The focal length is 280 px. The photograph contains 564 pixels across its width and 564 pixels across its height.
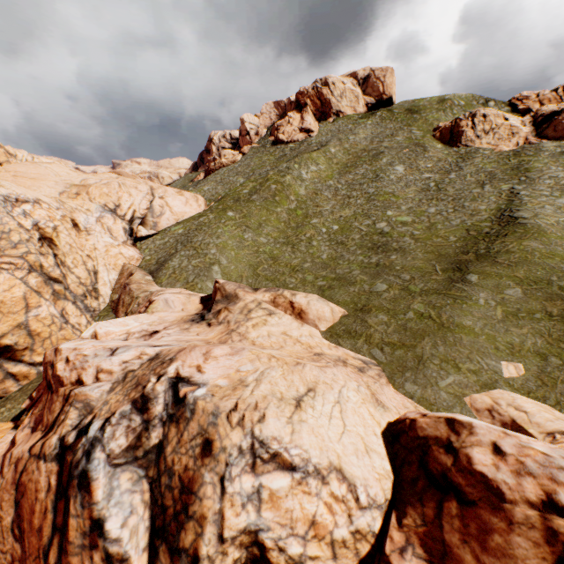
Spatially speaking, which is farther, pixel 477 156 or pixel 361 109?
pixel 361 109

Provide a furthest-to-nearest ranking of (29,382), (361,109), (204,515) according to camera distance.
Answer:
(361,109) → (29,382) → (204,515)

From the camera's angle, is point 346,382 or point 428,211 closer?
point 346,382

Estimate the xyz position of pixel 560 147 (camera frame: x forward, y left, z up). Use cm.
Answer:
(3853, -3799, 1836)

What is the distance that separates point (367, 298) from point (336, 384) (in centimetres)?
1297

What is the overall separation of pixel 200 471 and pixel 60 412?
792cm

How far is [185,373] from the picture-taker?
10.9m

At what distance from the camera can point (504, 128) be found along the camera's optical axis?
1841 inches

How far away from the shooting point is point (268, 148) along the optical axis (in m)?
75.4

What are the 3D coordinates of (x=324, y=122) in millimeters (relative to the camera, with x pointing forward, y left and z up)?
(75125, -11386, 42610)

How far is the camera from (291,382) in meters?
10.7

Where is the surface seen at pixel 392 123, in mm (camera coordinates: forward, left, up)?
(64750, -25394, 36321)

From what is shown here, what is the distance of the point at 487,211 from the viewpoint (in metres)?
29.7

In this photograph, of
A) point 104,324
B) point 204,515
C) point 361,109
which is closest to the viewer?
point 204,515

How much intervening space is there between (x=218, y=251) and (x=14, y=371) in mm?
19702

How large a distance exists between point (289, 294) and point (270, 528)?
1534 centimetres

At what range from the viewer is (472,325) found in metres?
17.5

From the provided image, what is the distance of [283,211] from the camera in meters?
40.7

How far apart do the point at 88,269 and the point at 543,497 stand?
34.6m

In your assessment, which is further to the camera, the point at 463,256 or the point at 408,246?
the point at 408,246

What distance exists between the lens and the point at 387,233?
105 feet

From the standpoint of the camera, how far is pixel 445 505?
7859 millimetres

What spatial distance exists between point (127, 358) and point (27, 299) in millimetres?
14881
